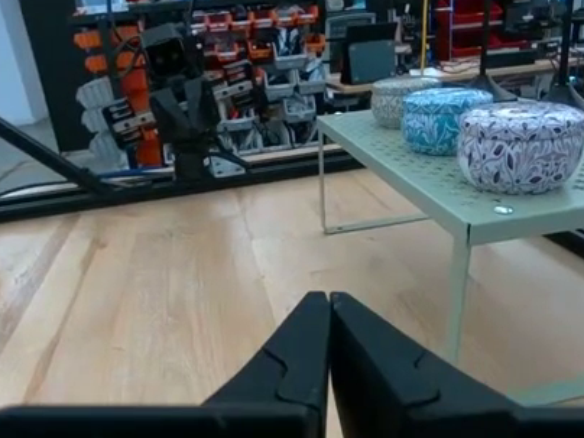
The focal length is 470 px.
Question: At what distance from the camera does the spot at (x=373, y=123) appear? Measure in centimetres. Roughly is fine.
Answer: 43 cm

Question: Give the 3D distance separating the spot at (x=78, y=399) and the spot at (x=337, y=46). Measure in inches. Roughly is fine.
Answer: 94 in

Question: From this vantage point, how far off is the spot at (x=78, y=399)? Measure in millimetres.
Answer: 326 mm

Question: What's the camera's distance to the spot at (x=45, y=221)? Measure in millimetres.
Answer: 670 mm

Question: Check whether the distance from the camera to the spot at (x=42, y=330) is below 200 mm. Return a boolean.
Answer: false

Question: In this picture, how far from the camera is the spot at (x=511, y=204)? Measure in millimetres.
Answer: 235 mm

